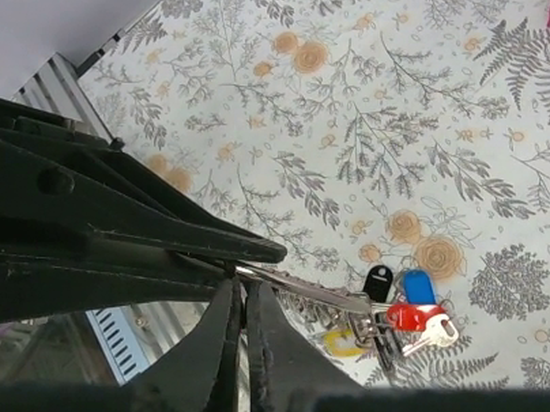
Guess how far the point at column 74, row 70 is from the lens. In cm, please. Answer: around 77.0 cm
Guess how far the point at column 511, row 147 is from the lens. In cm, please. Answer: around 46.9 cm
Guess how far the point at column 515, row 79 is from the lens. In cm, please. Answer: around 49.0 cm
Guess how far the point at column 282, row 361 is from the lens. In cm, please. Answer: around 8.7 cm
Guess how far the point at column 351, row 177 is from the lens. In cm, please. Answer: around 51.5 cm
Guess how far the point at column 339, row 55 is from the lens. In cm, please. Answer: around 57.2 cm
